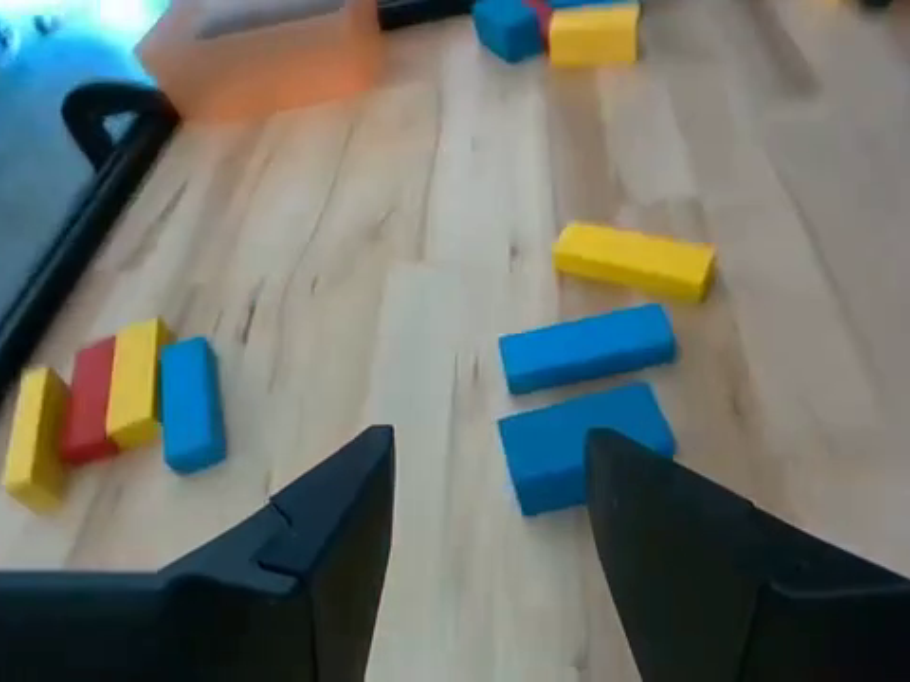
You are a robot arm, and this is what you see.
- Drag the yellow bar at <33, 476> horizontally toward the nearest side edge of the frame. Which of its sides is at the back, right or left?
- Right.
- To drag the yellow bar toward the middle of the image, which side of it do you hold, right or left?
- Right.
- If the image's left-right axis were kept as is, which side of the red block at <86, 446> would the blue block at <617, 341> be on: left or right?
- Right.
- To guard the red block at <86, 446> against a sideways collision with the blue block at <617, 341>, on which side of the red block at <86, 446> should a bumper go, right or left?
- Right.
